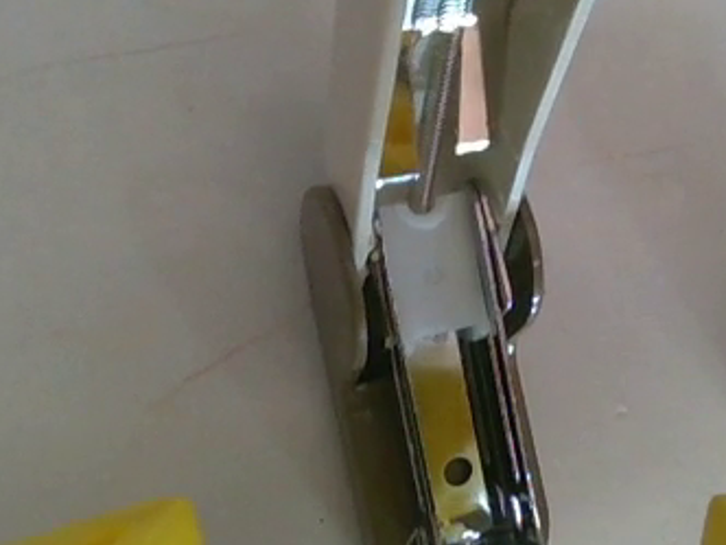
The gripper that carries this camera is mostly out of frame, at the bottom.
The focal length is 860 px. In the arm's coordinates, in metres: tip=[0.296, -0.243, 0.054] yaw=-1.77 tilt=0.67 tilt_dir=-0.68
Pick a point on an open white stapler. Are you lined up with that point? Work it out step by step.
Open white stapler: at (449, 244)
Where the gripper would land if lowered straight down: (387, 499)
Gap right in the image ≈ 0.004 m
Gap up in the image ≈ 0.035 m
Image right, in the arm's axes = (cos(yaw), sin(yaw)) = (cos(-1.77), sin(-1.77)) = (-0.198, -0.980)
Image up, in the arm's axes = (-sin(yaw), cos(yaw)) = (0.980, -0.198)
Move = gap right · image right + gap up · image up = 0.004 · (-0.198, -0.980) + 0.035 · (0.980, -0.198) = (0.034, -0.011) m
Target = tip + move = (0.296, -0.243) + (0.034, -0.011) = (0.330, -0.254) m
Distance to move = √(0.034² + (-0.011)²) = 0.036 m
Lined up (within 0.02 m)? 0.036 ≥ 0.02, so no
